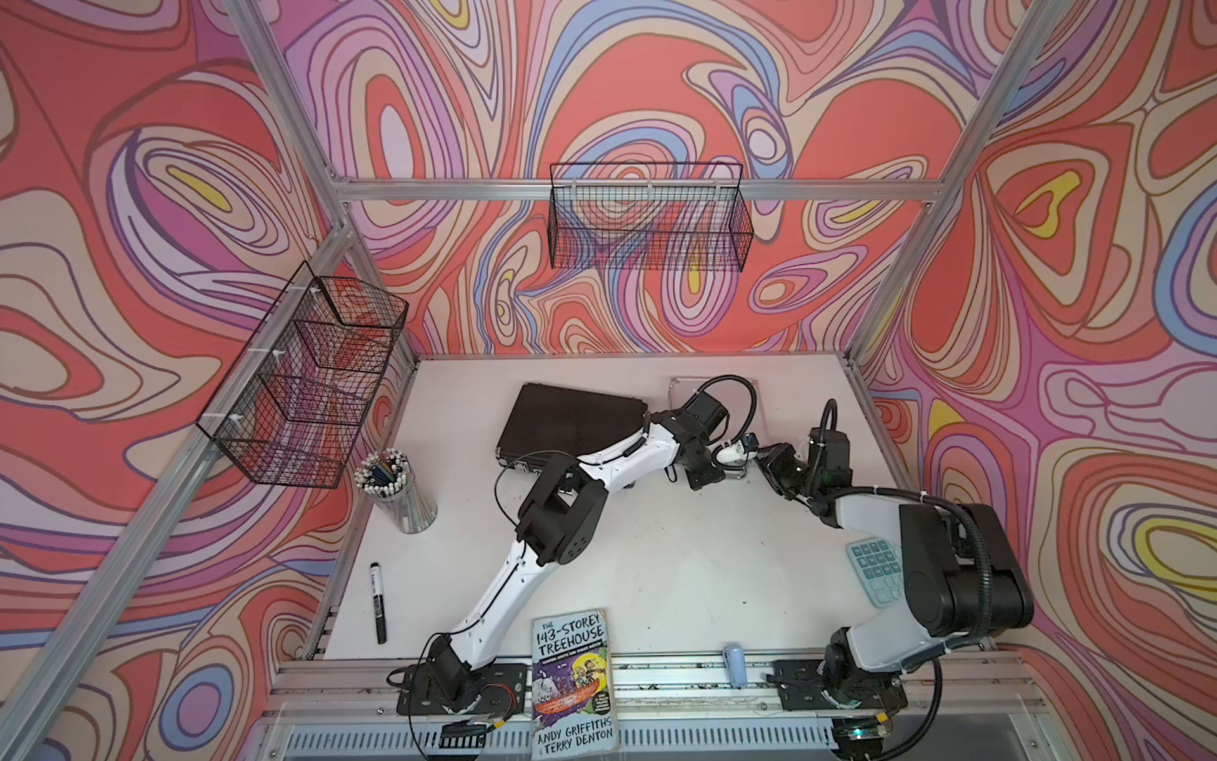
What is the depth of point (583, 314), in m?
1.166
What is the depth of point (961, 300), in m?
0.875
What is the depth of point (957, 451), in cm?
89.5
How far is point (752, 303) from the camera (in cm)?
115.0
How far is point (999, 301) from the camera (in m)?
0.794
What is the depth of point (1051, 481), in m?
0.701
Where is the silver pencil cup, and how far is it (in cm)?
(393, 485), 79.0 cm
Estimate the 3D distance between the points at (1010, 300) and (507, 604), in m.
0.930
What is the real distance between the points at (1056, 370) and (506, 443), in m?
0.940
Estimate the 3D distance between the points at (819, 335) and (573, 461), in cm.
90.0
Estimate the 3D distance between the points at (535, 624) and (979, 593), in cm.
63.0
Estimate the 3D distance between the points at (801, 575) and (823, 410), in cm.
32.5
